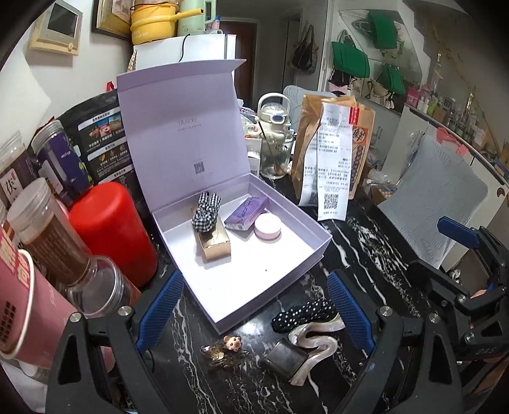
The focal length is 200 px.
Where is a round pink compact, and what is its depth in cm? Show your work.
Pixel: (268, 227)
Opposite edges: (268, 211), (268, 241)
Size in pixels = 241 - 211 = 30 px
Actual size ≈ 5.6 cm
Depth = focal length * actual size / size in pixels = 200 * 5.6 / 30 = 37.3 cm
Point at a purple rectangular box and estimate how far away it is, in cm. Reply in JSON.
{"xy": [245, 211], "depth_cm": 36.3}
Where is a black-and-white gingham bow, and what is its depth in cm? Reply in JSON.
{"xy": [205, 210], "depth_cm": 31.5}
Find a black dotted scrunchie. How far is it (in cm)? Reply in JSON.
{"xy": [302, 313], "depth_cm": 23.9}
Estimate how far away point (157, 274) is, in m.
0.29
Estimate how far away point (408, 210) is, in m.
0.70
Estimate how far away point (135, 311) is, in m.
0.07
